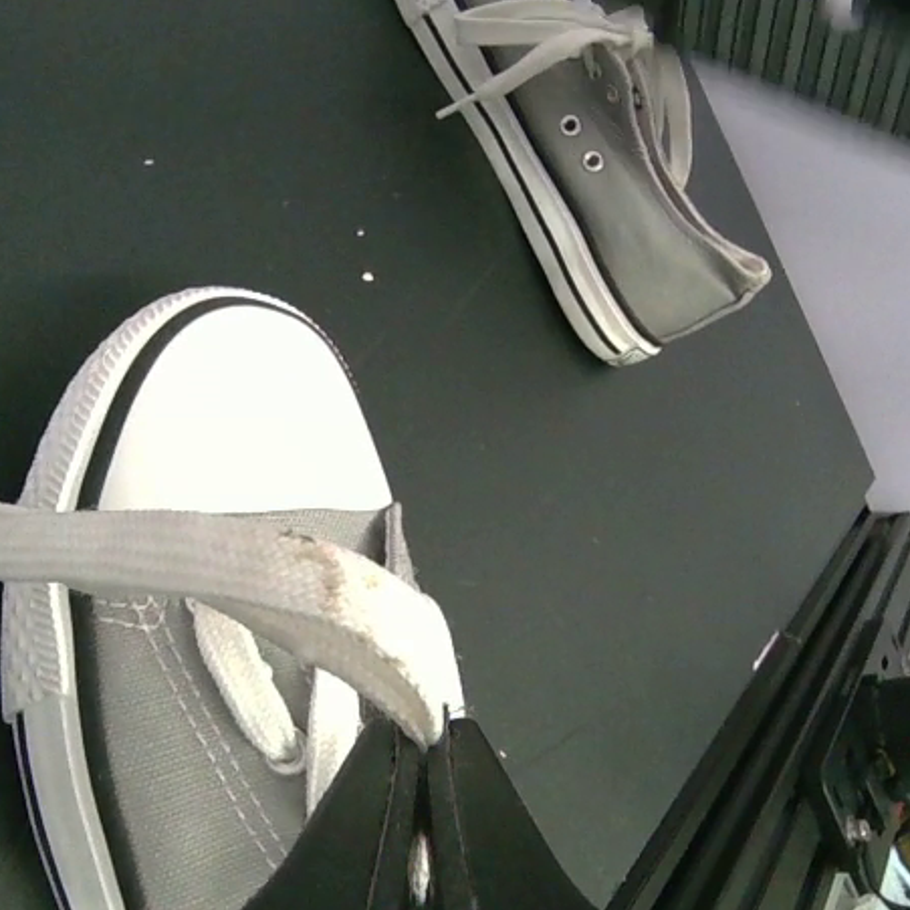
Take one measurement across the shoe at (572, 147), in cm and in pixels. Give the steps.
Real span ≈ 8.9 cm
Edges: (505, 190), (686, 75)
Span in the image = √((686 - 505)² + (190 - 75)²) = 214 px
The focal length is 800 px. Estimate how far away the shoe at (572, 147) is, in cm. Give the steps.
Depth = focal length × real span / span in the image = 800 × 8.9 / 214 = 33.3 cm
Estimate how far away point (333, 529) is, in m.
0.166
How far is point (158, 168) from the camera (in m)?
0.221
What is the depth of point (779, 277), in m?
0.631
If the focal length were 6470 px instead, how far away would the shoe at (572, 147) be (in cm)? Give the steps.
Depth = focal length × real span / span in the image = 6470 × 8.9 / 214 = 269.1 cm
